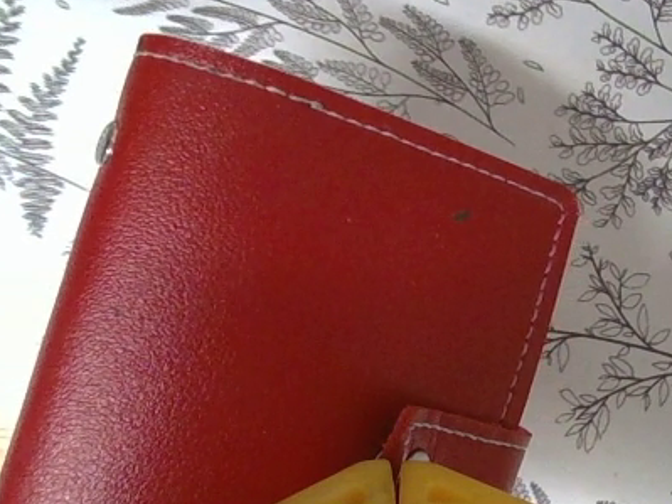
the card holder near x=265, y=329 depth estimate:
4 in
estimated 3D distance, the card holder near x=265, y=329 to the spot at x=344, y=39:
4 in
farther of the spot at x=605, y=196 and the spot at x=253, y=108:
the spot at x=605, y=196
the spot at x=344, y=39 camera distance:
6 in
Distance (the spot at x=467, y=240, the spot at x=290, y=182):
1 in
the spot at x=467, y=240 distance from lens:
4 in
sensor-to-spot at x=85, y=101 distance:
6 in
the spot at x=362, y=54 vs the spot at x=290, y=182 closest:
the spot at x=290, y=182
